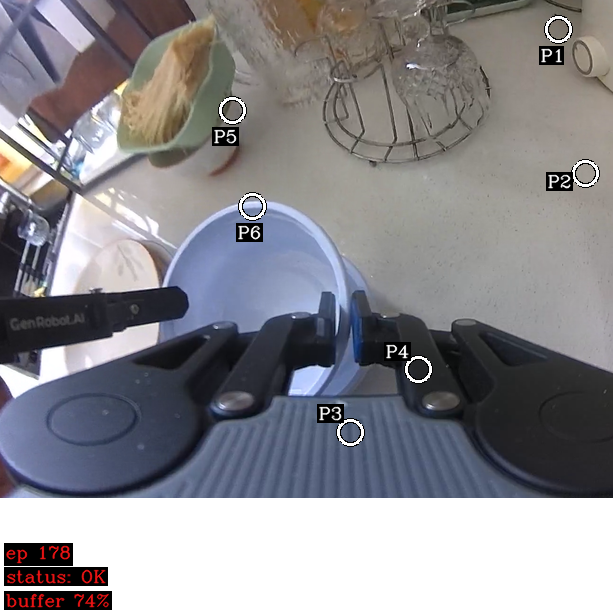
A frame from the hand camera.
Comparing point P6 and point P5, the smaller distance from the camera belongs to point P6.
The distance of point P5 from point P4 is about 32.1 cm.
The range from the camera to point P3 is 5.1 cm.
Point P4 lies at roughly 6.8 cm from the camera.
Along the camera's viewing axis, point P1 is 26.1 cm out.
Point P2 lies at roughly 20.9 cm from the camera.
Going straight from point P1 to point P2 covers 20.7 cm.
